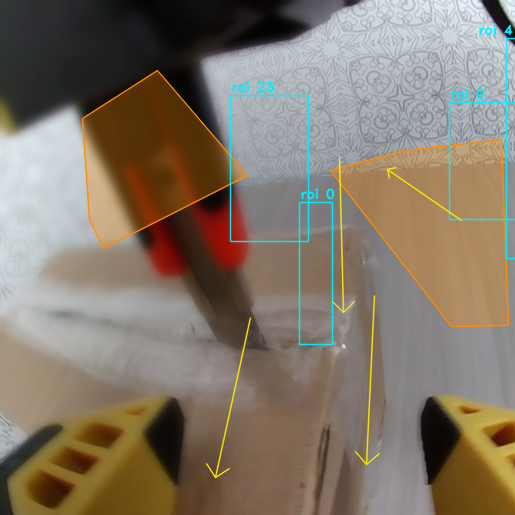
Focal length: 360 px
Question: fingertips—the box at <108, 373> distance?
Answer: Something like 8.7 cm.

